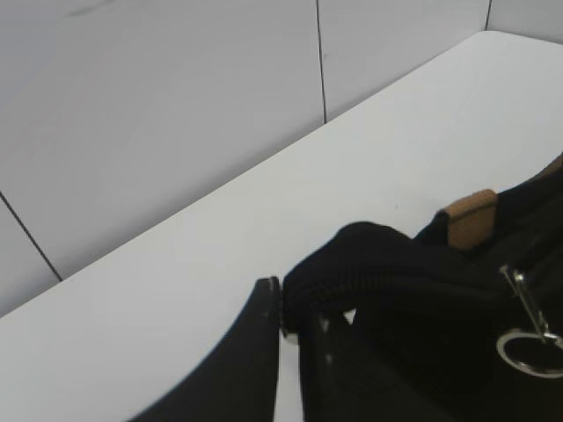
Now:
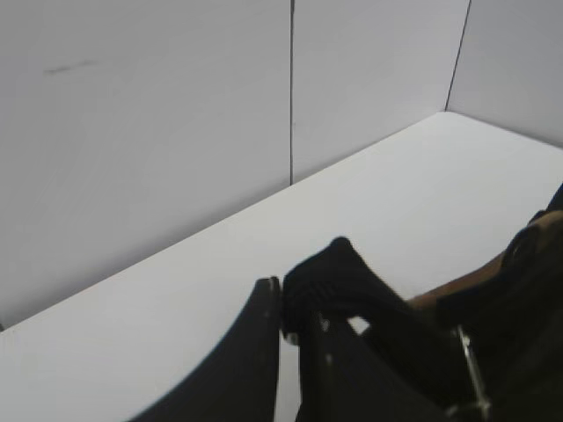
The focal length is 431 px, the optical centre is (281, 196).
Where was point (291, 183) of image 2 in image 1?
[325, 121]
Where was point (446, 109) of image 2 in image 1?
[486, 28]
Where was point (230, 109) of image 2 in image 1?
[257, 43]
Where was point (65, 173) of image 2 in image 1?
[100, 121]
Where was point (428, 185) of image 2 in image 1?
[473, 108]
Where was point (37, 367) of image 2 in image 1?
[97, 308]
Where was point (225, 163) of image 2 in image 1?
[256, 102]
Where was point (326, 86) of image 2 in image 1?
[356, 11]
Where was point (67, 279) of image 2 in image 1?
[115, 227]
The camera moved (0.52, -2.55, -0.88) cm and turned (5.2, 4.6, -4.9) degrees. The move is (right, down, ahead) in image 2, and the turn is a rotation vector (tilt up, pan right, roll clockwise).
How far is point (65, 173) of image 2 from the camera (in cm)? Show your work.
Same point in image 1: (100, 121)
Lens distortion: small
Without the rotation = (100, 121) rotated by (-5.2, -4.6, 4.9) degrees = (66, 142)
Disparity in y = 142 − 173 = -31 px
Pixels from centre = 142 − 196 = -54 px
Depth = (focal length × move down − pixels from centre × move ahead) ÷ disparity = (431 × (-2.55) − (-54) × (-0.88)) ÷ (-31) = (-1099.05 − 47.52) ÷ (-31) = -1146.57 ÷ (-31) = 37.0 cm
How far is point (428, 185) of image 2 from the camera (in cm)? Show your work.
Same point in image 1: (473, 108)
Lens distortion: small
Without the rotation = (473, 108) rotated by (-5.2, -4.6, 4.9) degrees = (436, 165)
Disparity in y = 165 − 185 = -20 px
Pixels from centre = 165 − 196 = -31 px
Depth = (focal length × move down − pixels from centre × move ahead) ÷ disparity = (431 × (-2.55) − (-31) × (-0.88)) ÷ (-20) = (-1099.05 − 27.28) ÷ (-20) = -1126.33 ÷ (-20) = 56.3 cm
